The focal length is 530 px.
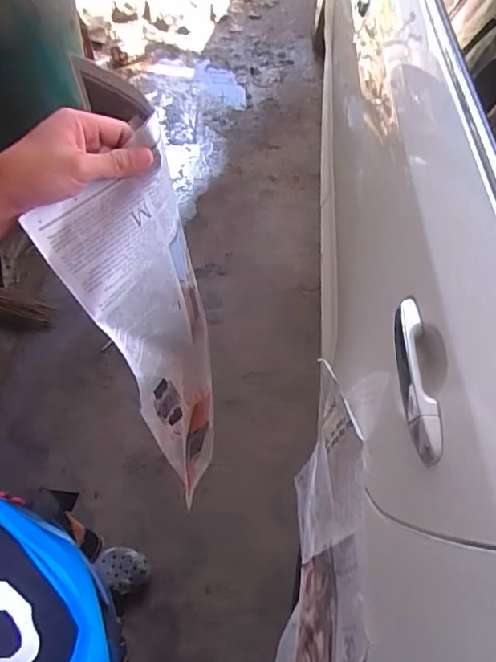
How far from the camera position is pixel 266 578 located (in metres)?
1.282

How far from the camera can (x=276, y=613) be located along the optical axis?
1231 mm

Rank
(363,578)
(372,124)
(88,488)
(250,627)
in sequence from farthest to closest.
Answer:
(372,124)
(88,488)
(250,627)
(363,578)

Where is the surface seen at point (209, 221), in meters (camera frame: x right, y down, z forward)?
(-0.143, -0.411, 1.977)

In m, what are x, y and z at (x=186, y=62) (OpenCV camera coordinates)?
(-0.301, -1.318, 2.589)

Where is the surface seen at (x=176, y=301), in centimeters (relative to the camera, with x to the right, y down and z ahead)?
(-7.2, -3.0, 53.7)

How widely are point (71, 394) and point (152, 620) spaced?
0.663 m

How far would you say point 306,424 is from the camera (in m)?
1.517

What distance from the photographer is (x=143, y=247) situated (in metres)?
0.457

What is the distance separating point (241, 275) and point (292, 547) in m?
0.893

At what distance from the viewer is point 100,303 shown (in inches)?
17.30

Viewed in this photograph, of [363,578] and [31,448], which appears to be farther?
[31,448]

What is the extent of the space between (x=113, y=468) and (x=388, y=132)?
2120mm

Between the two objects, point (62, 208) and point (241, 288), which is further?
point (241, 288)

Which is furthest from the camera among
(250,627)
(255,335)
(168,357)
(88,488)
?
(255,335)

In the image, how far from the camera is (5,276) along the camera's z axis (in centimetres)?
173.5

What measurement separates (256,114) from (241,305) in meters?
1.051

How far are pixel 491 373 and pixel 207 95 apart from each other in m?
1.874

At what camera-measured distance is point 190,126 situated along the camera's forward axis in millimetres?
2277

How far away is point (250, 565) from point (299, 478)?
0.253 metres

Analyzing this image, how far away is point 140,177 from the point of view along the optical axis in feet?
1.442

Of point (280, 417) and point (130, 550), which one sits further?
point (280, 417)

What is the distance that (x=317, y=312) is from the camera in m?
1.752
